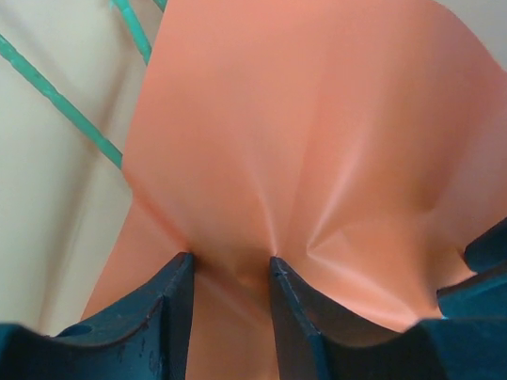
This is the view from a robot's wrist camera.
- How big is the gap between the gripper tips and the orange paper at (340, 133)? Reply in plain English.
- 71 millimetres away.
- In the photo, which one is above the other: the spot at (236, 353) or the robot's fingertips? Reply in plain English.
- In the photo, the robot's fingertips are above the spot at (236, 353).
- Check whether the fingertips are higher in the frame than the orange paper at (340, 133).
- No.
